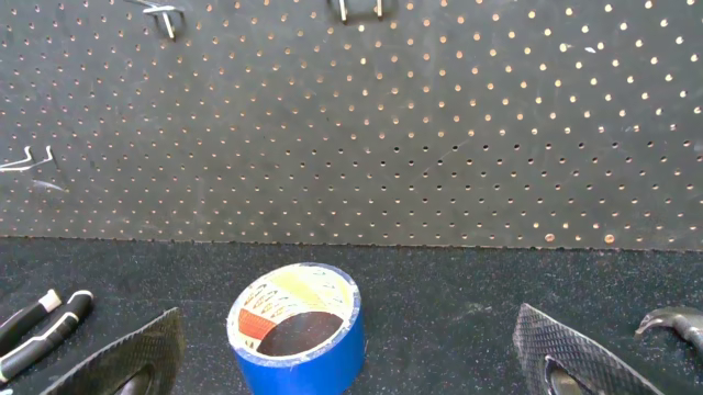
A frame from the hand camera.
Cam-frame gripper up/down to face the black grip @ <33, 350> - down
the blue tape roll @ <319, 371> in-plane TCP correction - 20 mm to the left, then 117 mm down
the black grip @ <33, 350> left-right relation to gripper - left
the black grip @ <33, 350> distance from viewpoint - 290 mm
